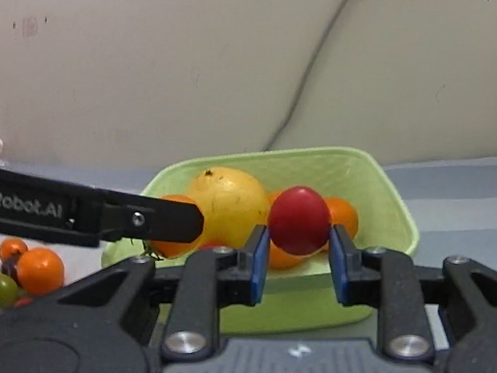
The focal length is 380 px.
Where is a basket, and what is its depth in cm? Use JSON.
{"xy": [299, 296], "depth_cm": 16.7}
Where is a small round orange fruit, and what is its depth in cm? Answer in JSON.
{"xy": [39, 268], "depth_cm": 21.1}
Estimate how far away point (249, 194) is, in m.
0.244
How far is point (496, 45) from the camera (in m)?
0.352
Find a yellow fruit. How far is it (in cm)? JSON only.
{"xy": [231, 199], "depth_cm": 23.7}
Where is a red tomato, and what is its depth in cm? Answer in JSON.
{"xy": [299, 220], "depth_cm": 13.2}
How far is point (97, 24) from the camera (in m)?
0.409
